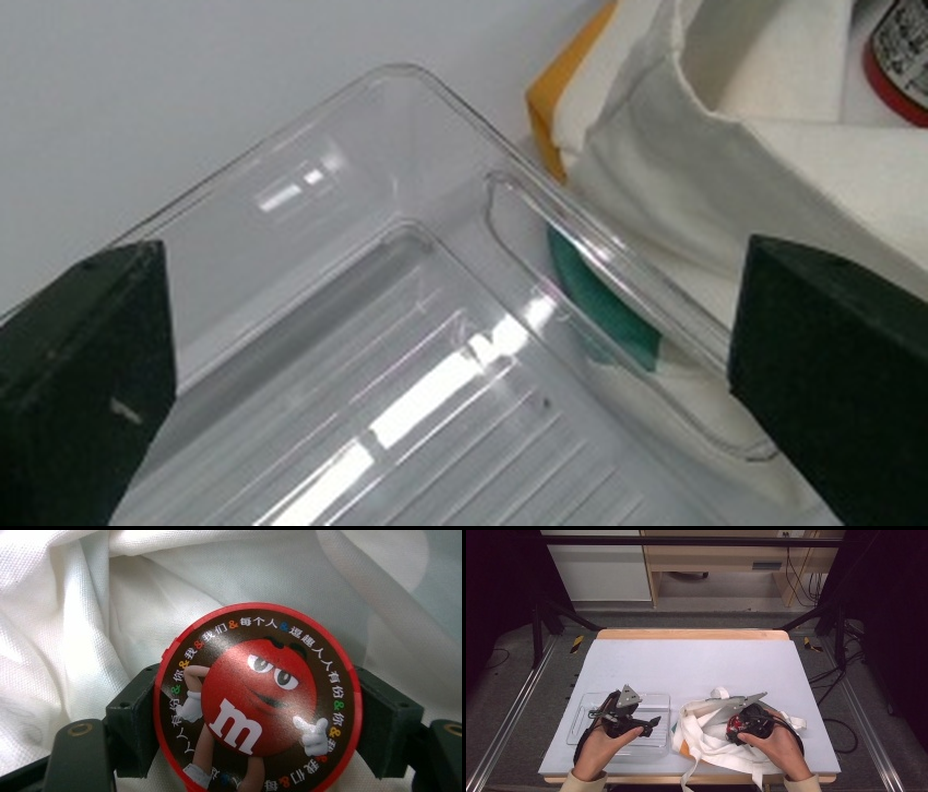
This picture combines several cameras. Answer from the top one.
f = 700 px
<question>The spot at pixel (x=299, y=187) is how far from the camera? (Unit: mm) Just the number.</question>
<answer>244</answer>
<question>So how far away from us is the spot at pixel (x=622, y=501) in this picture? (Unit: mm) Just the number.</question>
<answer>201</answer>
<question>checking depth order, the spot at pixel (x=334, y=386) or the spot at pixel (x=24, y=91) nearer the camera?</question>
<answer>spot at pixel (x=334, y=386)</answer>
